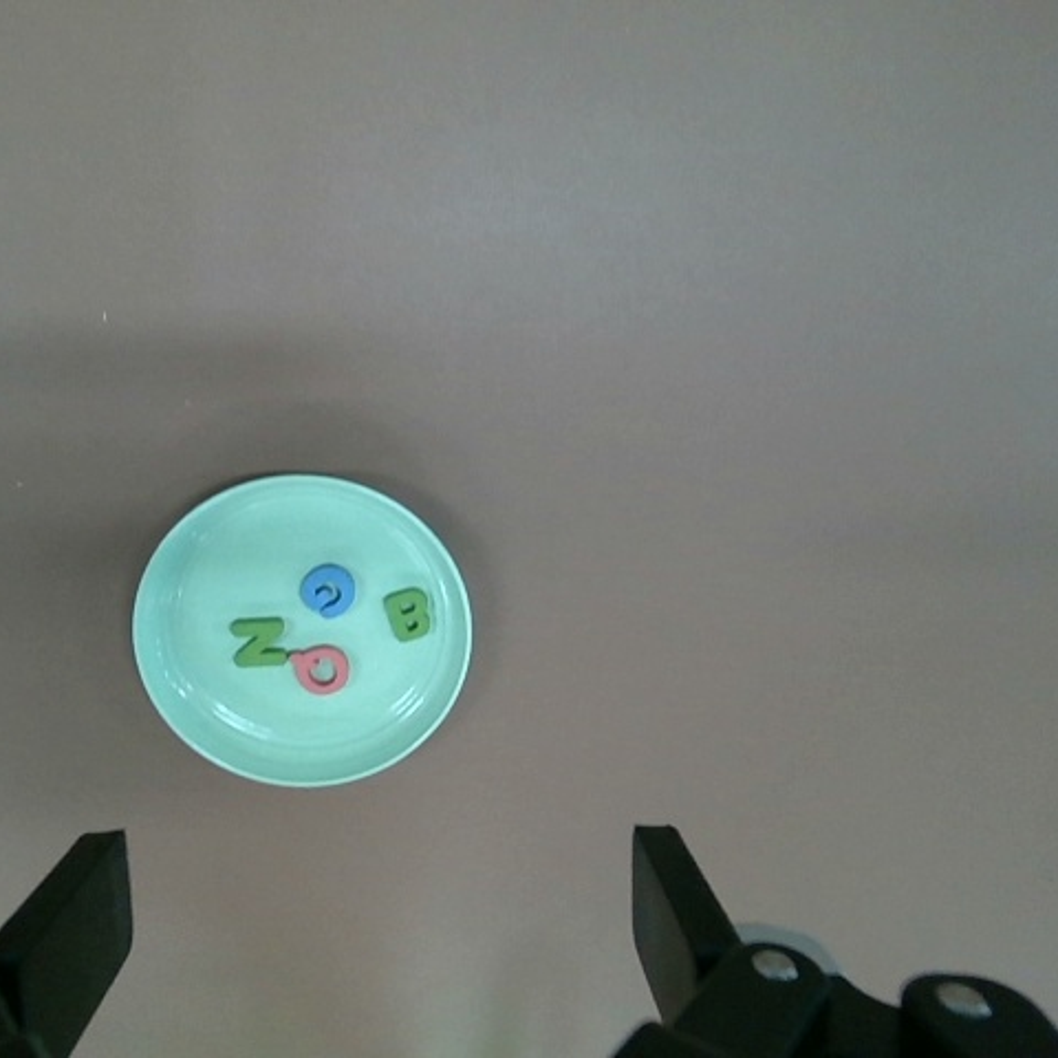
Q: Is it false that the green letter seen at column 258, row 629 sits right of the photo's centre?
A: Yes.
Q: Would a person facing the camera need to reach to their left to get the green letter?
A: No.
